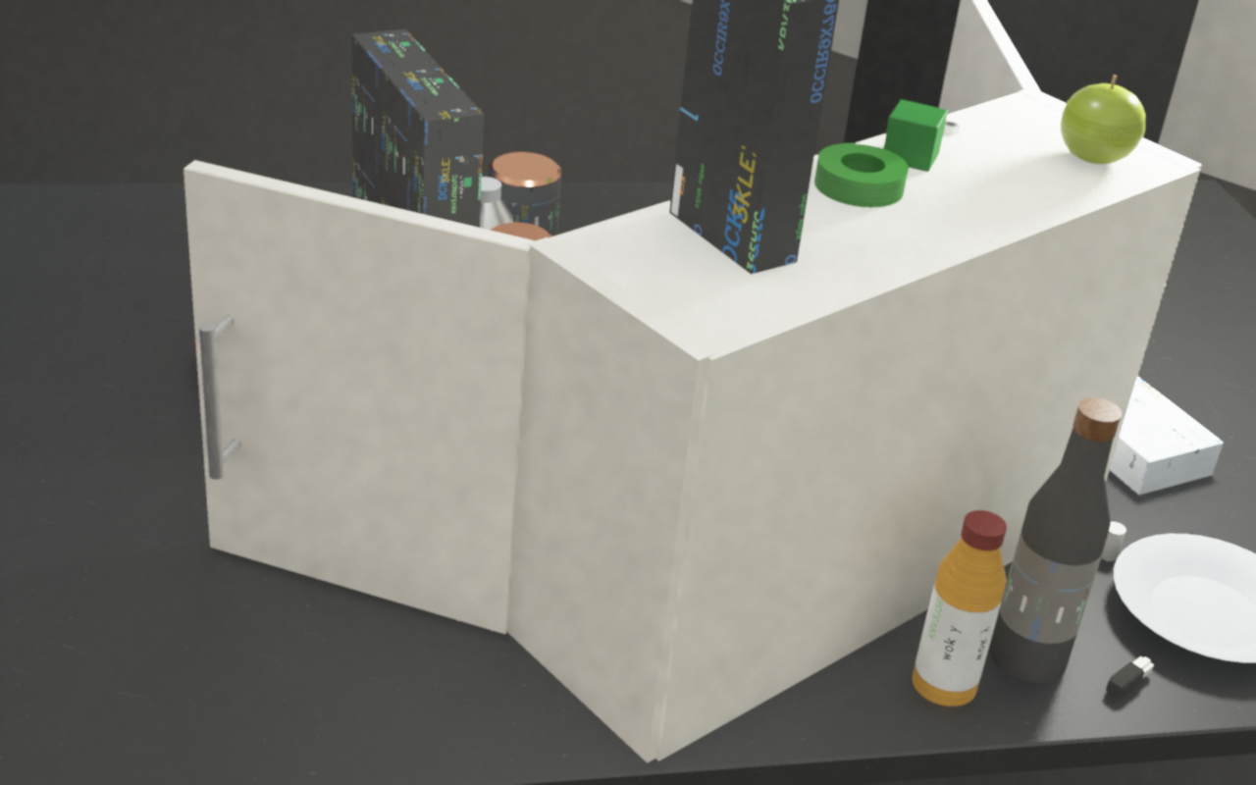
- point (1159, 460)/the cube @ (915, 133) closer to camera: the cube @ (915, 133)
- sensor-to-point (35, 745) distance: 3.7 feet
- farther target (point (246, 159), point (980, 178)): point (246, 159)
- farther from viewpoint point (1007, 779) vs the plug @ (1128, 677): point (1007, 779)
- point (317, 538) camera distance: 4.1 feet
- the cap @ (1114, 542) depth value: 4.5 feet
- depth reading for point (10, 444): 4.6 feet
